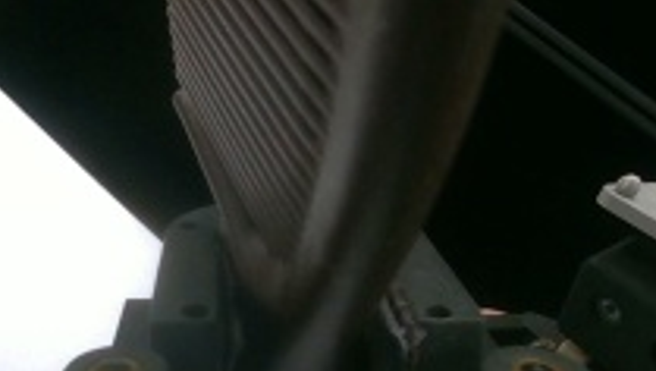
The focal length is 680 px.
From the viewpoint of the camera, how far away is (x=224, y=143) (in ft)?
0.288

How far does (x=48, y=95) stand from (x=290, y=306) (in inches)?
47.57

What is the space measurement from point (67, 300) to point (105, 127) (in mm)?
814

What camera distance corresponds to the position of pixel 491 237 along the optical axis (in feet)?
3.365

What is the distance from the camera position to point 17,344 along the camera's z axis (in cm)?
30.1

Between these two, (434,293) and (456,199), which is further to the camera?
(456,199)

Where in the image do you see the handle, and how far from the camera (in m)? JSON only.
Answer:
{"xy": [296, 366], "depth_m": 0.083}

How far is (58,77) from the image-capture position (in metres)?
1.159

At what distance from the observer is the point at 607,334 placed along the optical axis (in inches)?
7.96

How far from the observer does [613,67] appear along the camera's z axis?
3.232 ft

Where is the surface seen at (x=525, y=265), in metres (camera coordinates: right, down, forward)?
(0.275, 0.115, 1.014)

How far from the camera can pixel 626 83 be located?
0.974 metres

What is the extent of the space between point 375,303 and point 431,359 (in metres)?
0.010

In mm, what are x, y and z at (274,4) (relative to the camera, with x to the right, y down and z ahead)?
(-5, -17, 65)

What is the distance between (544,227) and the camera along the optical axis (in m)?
1.006

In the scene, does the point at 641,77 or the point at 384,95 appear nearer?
the point at 384,95

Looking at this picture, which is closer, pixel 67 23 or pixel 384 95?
pixel 384 95

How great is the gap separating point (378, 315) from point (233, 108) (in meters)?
0.031
